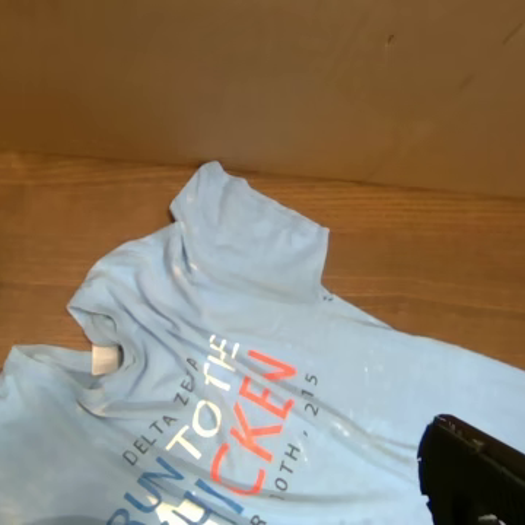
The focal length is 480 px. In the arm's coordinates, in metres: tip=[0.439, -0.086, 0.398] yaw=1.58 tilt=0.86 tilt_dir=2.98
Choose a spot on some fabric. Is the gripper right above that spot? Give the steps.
Fabric: at (251, 423)
Spot straight below the gripper: (119, 451)
Gap right in the image ≈ 0.134 m
Gap up in the image ≈ 0.028 m
Image right, in the arm's axes = (cos(yaw), sin(yaw)) = (cos(1.58), sin(1.58)) = (-0.009, 1.000)
Image up, in the arm's axes = (-sin(yaw), cos(yaw)) = (-1.000, -0.009)
Move = gap right · image right + gap up · image up = 0.134 · (-0.009, 1.000) + 0.028 · (-1.000, -0.009) = (-0.029, 0.134) m
Goal = tip + move = (0.439, -0.086) + (-0.029, 0.134) = (0.410, 0.048) m
Length of the move = √((-0.029)² + 0.134²) = 0.137 m
Lined up (within 0.02 m)? 0.137 ≥ 0.02, so no
